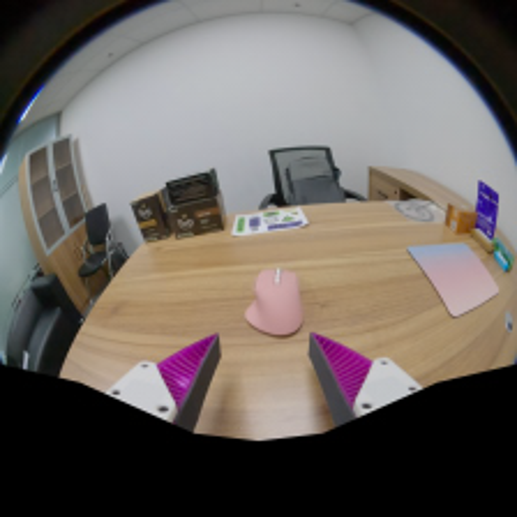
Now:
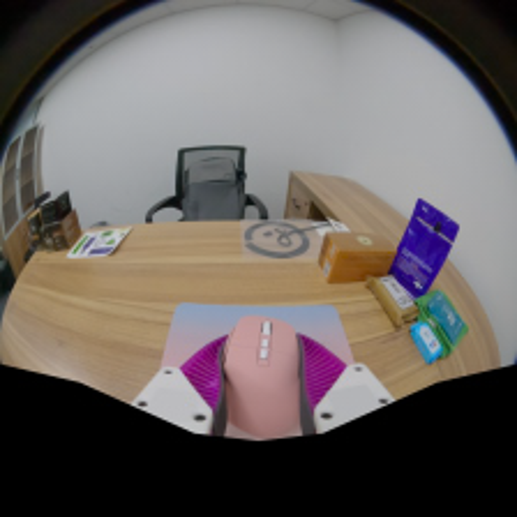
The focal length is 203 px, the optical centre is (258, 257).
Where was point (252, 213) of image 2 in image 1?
hidden
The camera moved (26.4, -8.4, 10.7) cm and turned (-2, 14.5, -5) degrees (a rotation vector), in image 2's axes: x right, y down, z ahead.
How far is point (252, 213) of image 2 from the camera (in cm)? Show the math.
In image 1: hidden, so can't triangulate
Depth by eye ≈ 170.6 cm
